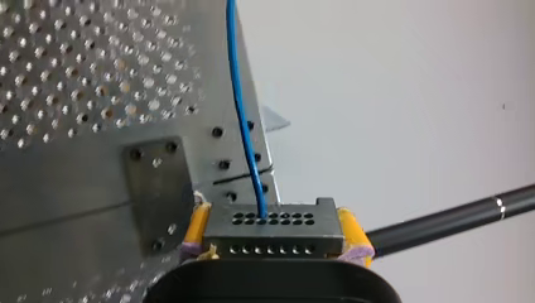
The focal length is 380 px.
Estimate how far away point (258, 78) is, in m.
0.370
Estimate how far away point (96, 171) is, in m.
0.332
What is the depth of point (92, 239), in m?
0.331
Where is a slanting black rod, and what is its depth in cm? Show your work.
Position in the image: (442, 221)
Edges: (450, 209), (457, 233)
Span in pixels = √((457 − 450)² + (233 − 209)²) = 25 px
Physical span ≈ 2.7 cm
Distance from the camera = focal length × physical span / span in pixels = 380 × 2.7 / 25 = 41.0 cm
